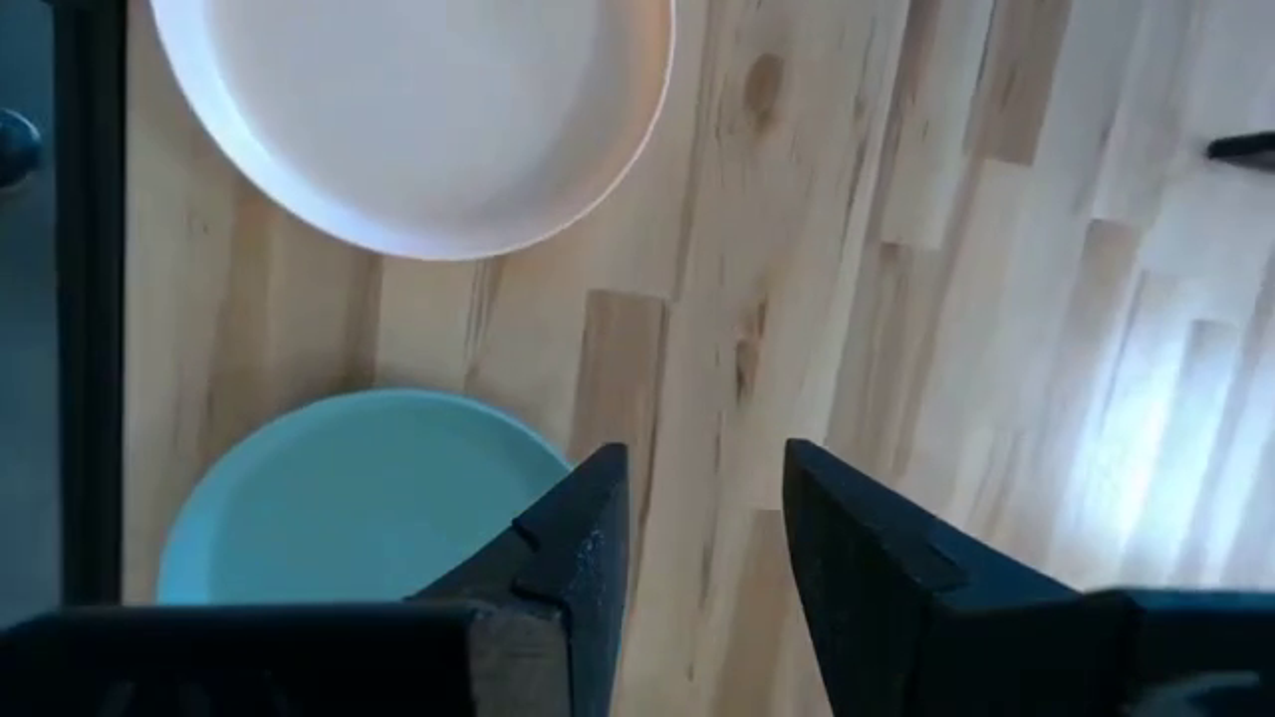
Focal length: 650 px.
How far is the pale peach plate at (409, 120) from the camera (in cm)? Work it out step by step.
Physical size ≈ 16.5 cm
Edge pixels: (208, 130), (650, 130)
Size in the image = 650 - 208 = 442 px
Distance from the camera = focal length * physical size / size in the image = 650 * 16.5 / 442 = 24.3 cm
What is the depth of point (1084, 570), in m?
0.397
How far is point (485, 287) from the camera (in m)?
0.283
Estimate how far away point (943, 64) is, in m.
0.311
